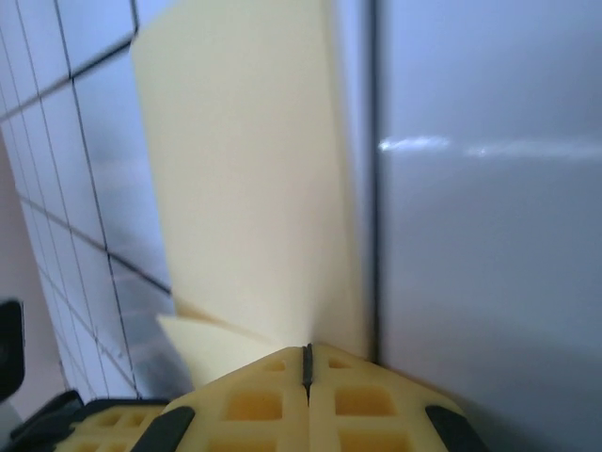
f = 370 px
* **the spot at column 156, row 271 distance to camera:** 0.170 m
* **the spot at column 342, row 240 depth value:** 0.080 m
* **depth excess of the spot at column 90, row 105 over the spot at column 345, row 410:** 0.116 m
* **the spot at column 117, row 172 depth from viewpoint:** 0.180 m
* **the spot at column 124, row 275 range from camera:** 0.210 m
